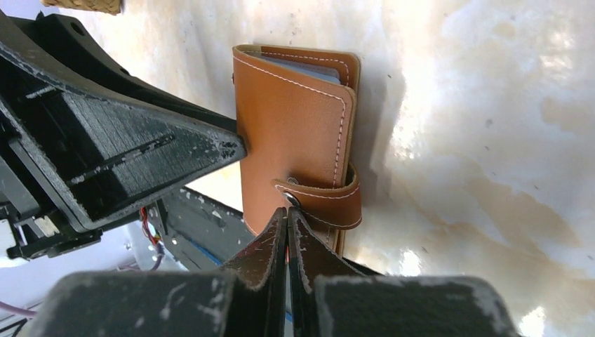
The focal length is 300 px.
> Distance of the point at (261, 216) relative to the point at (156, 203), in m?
0.274 m
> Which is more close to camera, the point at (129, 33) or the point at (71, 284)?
The point at (71, 284)
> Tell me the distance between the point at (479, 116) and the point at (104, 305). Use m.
0.098 m
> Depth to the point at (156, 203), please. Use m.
0.392 m
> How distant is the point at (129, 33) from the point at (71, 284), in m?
0.342 m
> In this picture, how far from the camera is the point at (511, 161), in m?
0.085 m
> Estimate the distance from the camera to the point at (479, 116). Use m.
0.088 m
